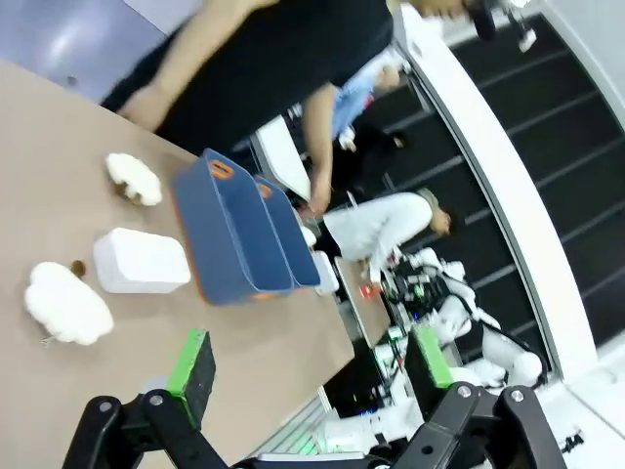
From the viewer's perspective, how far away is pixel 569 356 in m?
3.149

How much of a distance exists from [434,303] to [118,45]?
2502 millimetres

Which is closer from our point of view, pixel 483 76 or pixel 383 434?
pixel 383 434

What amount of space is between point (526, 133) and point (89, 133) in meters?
4.363

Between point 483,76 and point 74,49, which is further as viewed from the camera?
point 483,76

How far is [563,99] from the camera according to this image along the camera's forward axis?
3319 mm

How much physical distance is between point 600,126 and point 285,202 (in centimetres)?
436.0

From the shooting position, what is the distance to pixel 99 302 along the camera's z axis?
0.328 metres

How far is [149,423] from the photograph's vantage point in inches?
3.40

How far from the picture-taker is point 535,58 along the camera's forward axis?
136.43 inches

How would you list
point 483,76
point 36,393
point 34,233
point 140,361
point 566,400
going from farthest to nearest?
1. point 483,76
2. point 566,400
3. point 140,361
4. point 34,233
5. point 36,393

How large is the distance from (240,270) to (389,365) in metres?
1.709

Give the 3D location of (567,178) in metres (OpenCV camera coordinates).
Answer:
(2.962, -0.711, 3.313)

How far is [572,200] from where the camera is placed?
10.771ft

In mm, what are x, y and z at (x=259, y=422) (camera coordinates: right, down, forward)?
(-90, 312, 546)

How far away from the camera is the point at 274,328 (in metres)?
0.762

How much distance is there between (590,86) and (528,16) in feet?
4.214

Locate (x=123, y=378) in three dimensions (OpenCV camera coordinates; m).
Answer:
(-0.218, 0.160, 0.348)

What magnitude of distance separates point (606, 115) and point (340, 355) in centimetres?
447.5

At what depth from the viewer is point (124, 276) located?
36.7cm

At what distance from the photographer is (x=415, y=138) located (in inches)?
167.16

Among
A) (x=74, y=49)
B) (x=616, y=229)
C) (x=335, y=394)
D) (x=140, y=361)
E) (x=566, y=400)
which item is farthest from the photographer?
(x=616, y=229)

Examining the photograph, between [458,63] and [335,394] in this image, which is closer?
[335,394]
